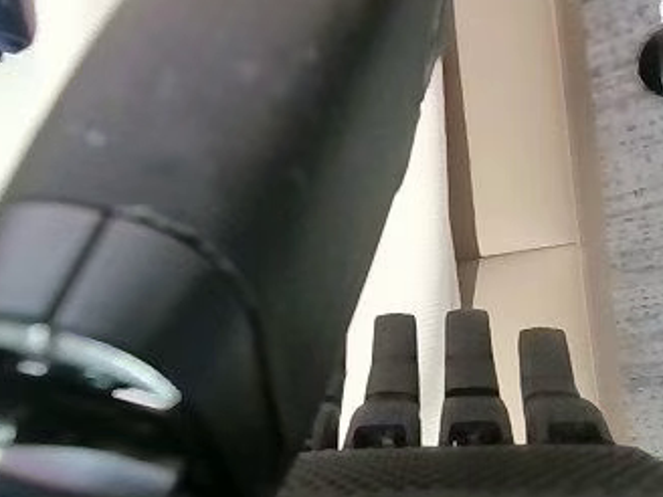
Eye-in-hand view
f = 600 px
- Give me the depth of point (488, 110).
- 18.2 inches
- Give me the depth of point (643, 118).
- 26.3 inches
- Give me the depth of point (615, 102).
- 26.9 inches
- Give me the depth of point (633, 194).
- 26.9 inches
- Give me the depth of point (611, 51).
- 26.8 inches
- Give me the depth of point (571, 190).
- 18.3 inches
